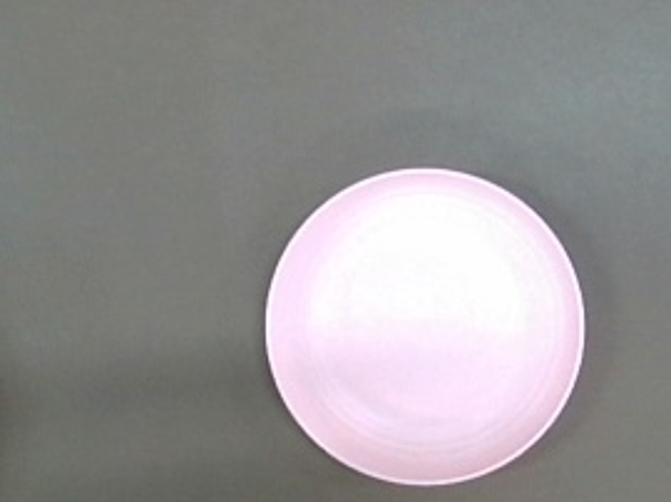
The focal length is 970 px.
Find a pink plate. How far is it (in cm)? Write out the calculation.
Position in the image: (426, 306)
Opposite edges: (267, 326), (582, 326)
Span in the image = 582 − 267 = 315 px
Real span ≈ 19.6 cm
Depth = focal length × real span ÷ span in the image = 970 × 19.6 ÷ 315 = 60.4 cm
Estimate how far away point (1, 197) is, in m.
0.621
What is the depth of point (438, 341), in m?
0.614
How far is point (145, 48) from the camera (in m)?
0.613
